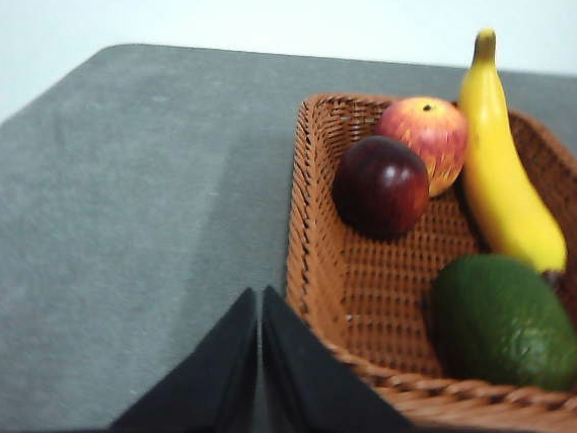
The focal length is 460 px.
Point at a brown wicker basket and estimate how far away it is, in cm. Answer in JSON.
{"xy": [318, 250], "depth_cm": 23.6}
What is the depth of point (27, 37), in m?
0.695
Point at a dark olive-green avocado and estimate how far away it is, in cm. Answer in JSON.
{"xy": [501, 318], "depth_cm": 20.5}
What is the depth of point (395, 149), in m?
0.299
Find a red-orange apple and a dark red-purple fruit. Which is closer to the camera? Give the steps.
Red-orange apple: at (425, 136), depth ≈ 32.6 cm
Dark red-purple fruit: at (382, 187), depth ≈ 29.1 cm
Comparison: 29.1 < 32.6
Closer: dark red-purple fruit
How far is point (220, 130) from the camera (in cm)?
46.5
